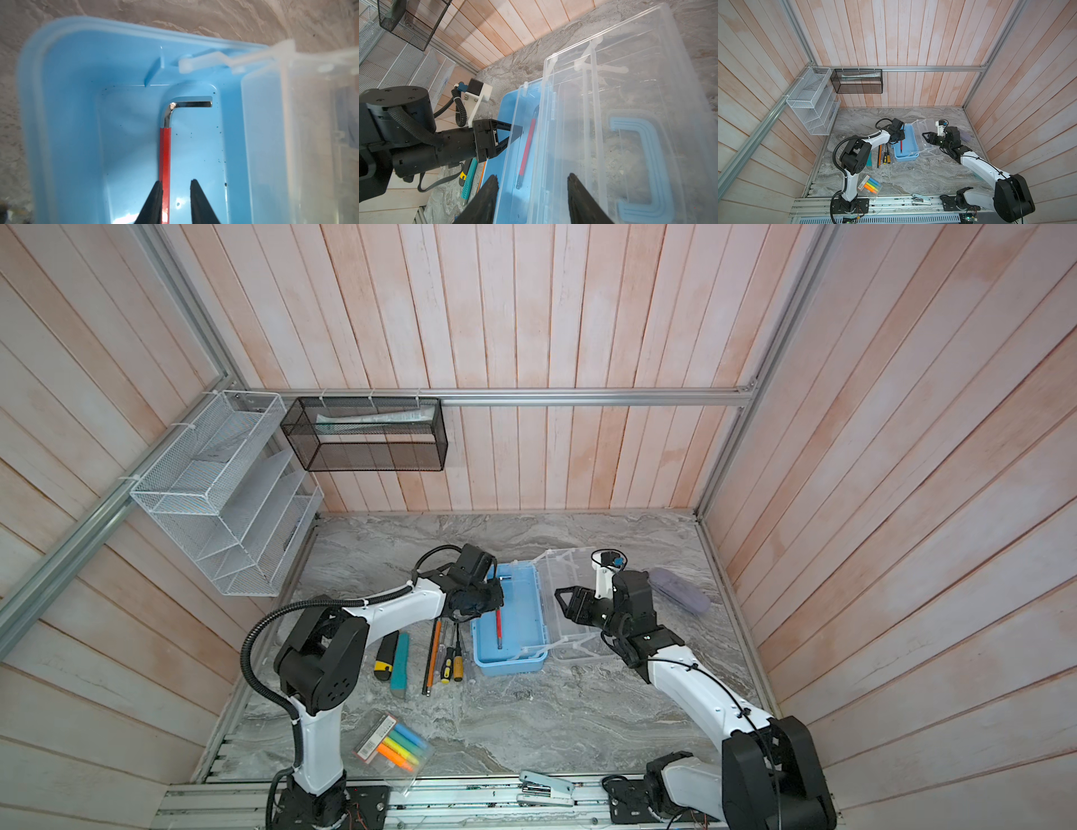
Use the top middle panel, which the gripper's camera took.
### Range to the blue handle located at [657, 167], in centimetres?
16.4 centimetres

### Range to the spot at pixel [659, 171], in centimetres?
16.1 centimetres

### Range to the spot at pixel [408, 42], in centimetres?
49.3 centimetres

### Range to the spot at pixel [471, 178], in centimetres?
41.0 centimetres

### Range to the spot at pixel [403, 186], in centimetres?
57.0 centimetres

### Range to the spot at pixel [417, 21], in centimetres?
52.3 centimetres

